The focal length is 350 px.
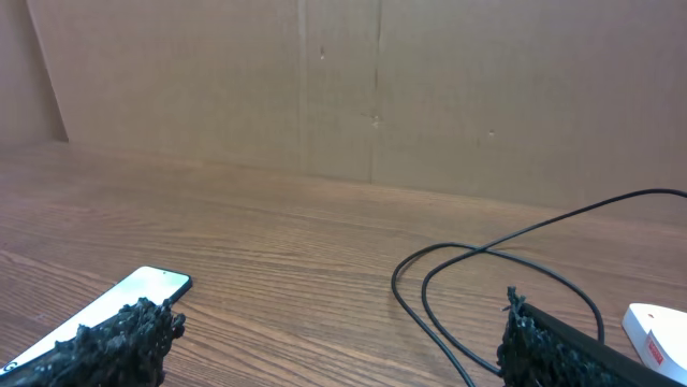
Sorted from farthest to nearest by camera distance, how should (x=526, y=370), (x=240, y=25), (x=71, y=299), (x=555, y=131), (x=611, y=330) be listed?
(x=240, y=25)
(x=555, y=131)
(x=71, y=299)
(x=611, y=330)
(x=526, y=370)

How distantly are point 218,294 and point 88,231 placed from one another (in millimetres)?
265

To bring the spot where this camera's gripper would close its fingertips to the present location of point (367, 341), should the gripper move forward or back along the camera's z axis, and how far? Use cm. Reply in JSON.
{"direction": "forward", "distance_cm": 22.8}

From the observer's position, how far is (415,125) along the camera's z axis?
0.60m

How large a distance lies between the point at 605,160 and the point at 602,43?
169 mm

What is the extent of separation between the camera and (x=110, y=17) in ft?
2.37

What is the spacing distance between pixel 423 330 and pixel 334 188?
0.35m

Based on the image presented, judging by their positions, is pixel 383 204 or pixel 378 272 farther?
pixel 383 204

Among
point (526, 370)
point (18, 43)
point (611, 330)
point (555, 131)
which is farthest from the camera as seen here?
point (18, 43)

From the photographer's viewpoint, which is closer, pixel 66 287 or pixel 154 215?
pixel 66 287

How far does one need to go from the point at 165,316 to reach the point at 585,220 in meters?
0.61

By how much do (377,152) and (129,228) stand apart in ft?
1.38

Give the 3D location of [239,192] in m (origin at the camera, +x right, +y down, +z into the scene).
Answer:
(-0.180, 0.002, 0.624)

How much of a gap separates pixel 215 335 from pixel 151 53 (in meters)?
0.64

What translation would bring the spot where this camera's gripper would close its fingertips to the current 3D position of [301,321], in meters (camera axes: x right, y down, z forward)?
(-0.039, 0.094, 0.251)

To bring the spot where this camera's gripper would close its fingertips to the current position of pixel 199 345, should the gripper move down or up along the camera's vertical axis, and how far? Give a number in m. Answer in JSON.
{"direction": "down", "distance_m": 0.106}

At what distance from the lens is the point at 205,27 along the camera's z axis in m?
0.66

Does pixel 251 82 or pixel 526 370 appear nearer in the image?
pixel 526 370

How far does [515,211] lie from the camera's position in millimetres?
561

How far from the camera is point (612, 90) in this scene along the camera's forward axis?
489 millimetres

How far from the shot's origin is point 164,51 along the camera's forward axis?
27.99 inches

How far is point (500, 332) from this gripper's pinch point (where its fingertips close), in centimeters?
30.1

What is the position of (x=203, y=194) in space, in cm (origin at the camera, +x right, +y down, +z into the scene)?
(-24.4, 0.4, 61.9)

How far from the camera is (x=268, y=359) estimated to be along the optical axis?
1.000 ft

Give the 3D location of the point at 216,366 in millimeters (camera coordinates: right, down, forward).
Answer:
(-107, 150, 299)

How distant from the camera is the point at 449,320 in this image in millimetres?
347

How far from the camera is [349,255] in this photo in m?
0.45
